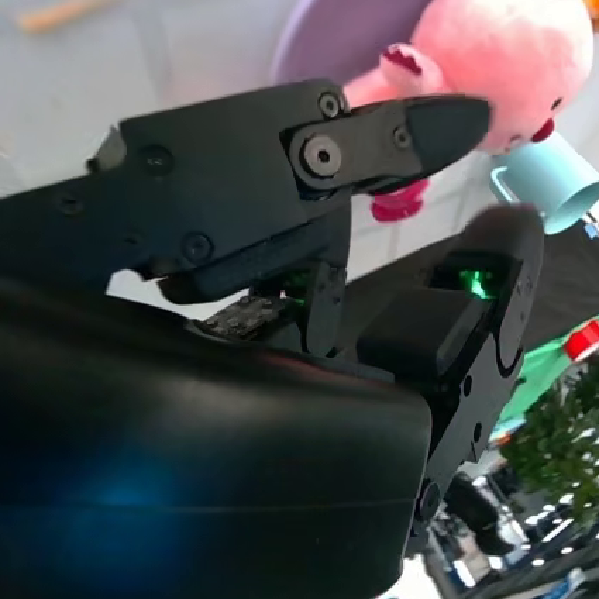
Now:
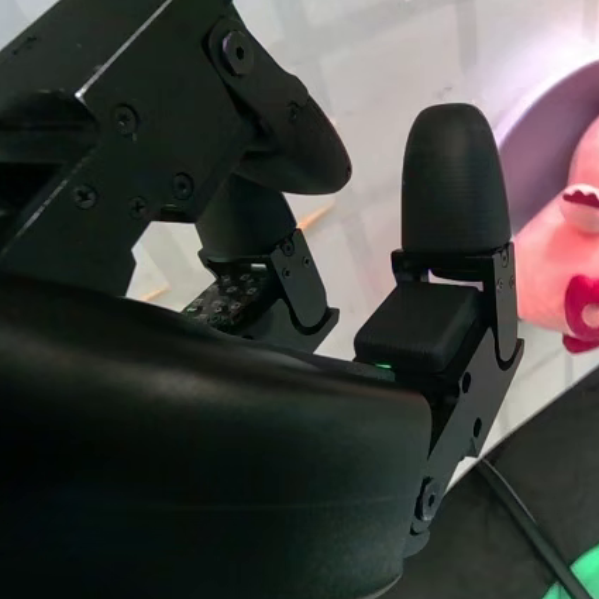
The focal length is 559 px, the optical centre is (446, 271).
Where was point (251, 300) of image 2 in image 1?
on the gripper
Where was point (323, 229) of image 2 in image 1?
[112, 18]
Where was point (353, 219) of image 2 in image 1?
[150, 18]
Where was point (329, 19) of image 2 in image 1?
out of view
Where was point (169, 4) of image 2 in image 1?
moved
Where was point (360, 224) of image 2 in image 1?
[161, 26]
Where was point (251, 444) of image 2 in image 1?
on the gripper
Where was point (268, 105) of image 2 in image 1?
moved
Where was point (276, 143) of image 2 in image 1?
moved
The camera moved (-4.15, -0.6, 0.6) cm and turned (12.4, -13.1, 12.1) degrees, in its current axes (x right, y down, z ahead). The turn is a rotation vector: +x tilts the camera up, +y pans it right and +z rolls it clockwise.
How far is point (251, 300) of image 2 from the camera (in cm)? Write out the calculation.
In image 1: it moves with the camera, so can't triangulate
Depth by eye ≈ 12.6 cm
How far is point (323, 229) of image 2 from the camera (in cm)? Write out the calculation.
In image 1: (112, 18)
Lens distortion: too large to triangulate
Depth by eye ≈ 29.6 cm
